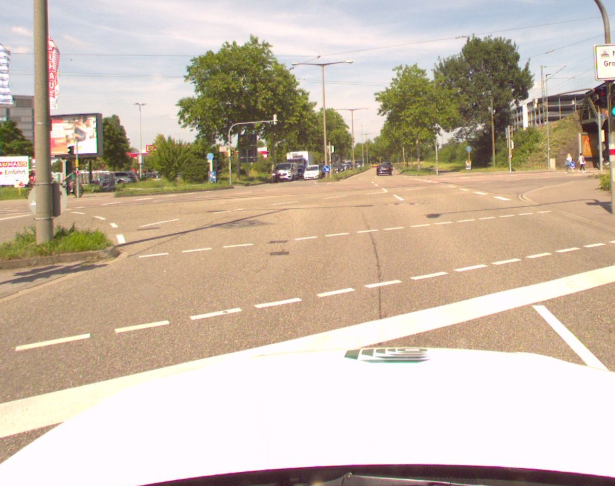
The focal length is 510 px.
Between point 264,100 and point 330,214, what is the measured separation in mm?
35186

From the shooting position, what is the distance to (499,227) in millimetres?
10324

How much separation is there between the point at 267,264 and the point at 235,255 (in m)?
1.11

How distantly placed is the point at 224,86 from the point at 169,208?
92.9ft

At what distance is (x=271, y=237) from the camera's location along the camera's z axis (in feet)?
34.3

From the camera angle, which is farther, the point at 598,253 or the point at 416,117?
the point at 416,117

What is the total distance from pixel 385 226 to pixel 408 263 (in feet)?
12.9

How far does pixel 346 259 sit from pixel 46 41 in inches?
231

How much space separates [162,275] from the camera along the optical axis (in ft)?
23.9

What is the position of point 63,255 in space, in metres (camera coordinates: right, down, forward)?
(-3.75, 0.13, 8.72)

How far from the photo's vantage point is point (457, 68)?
61.2 m

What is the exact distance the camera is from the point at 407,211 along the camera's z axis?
14237mm

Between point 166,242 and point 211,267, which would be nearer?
point 211,267

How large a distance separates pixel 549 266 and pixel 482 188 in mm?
17633

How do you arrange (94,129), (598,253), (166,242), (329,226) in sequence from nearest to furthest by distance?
(598,253) → (166,242) → (329,226) → (94,129)

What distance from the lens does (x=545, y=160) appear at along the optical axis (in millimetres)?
52874

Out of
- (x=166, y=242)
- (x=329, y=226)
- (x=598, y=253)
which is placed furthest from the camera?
(x=329, y=226)

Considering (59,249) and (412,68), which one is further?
(412,68)

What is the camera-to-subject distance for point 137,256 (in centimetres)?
903

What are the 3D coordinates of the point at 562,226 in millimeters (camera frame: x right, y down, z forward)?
(5344, -287, 10058)

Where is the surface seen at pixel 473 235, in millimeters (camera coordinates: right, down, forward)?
(3209, -129, 9532)

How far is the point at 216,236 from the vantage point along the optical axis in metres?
10.8

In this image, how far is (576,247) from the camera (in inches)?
309
